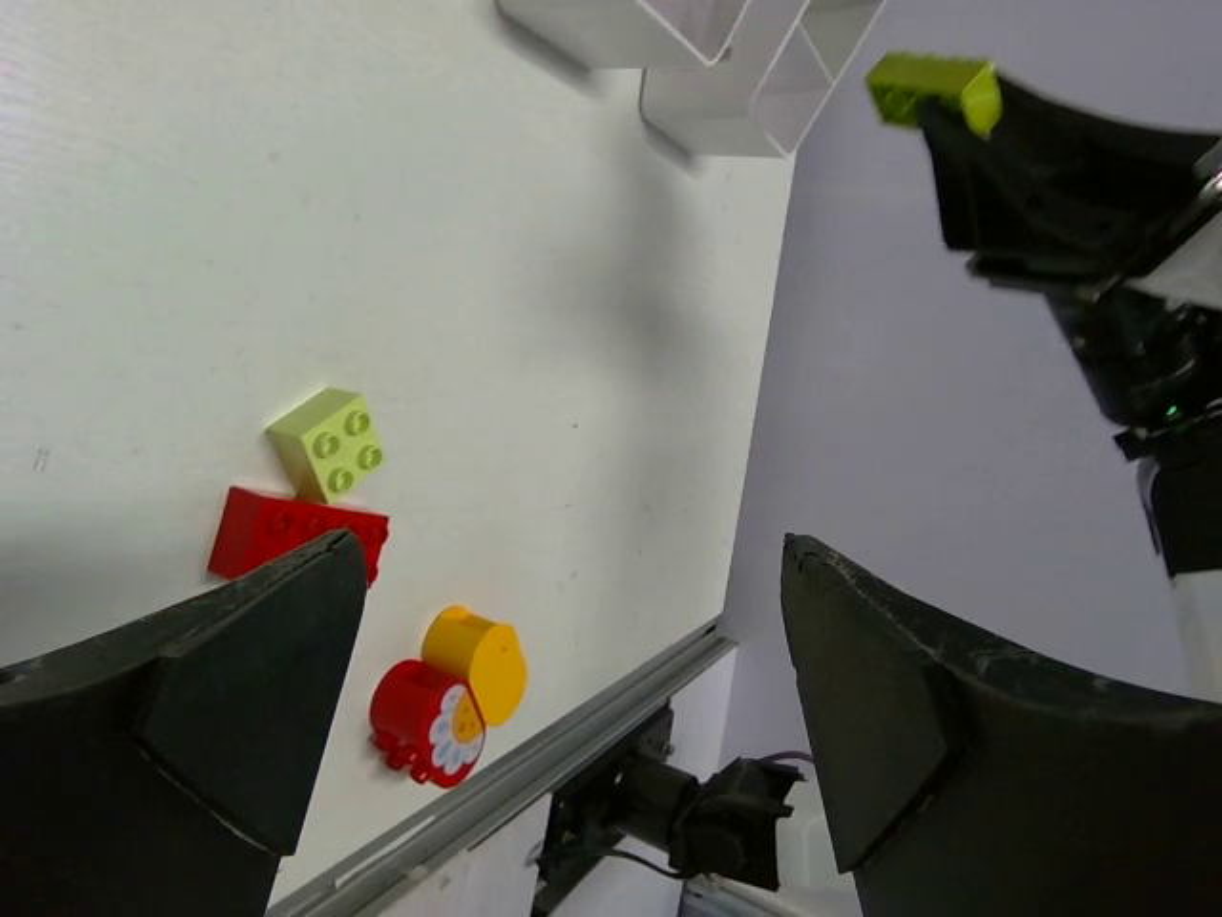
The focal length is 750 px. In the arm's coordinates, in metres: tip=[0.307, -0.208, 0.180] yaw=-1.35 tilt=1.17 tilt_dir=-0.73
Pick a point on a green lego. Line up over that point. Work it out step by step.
Green lego: at (325, 440)
Going straight down, the gripper lands at: (97, 442)
Error right in the image ≈ 0.066 m
Error up in the image ≈ -0.014 m
Image right, in the arm's axes = (cos(yaw), sin(yaw)) = (cos(-1.35), sin(-1.35)) = (0.219, -0.976)
Image up, in the arm's axes = (-sin(yaw), cos(yaw)) = (0.976, 0.219)
Move = error right × image right + error up × image up = 0.066 × (0.219, -0.976) + (-0.014) × (0.976, 0.219) = (0.001, -0.067) m
Goal = tip + move = (0.307, -0.208) + (0.001, -0.067) = (0.308, -0.275) m
Distance to move = √(0.001² + (-0.067)²) = 0.067 m
Lined up already (within 0.02 m)? 0.067 ≥ 0.02, so no
